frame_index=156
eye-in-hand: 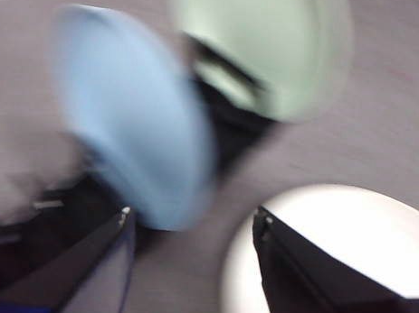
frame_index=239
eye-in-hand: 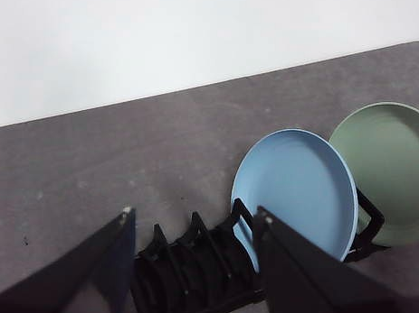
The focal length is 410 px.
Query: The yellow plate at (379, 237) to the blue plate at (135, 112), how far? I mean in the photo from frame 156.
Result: 25.8 centimeters
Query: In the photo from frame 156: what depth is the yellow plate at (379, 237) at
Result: 38.5 centimeters
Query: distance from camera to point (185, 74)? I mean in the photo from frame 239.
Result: 88.1 centimeters
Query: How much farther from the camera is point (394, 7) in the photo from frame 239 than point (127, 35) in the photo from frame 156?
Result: 64.7 centimeters
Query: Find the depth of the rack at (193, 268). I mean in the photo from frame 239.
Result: 54.9 centimeters
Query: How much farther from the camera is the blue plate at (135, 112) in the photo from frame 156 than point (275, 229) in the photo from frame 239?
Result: 29.3 centimeters
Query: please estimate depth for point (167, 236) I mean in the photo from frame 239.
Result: 61.5 centimeters
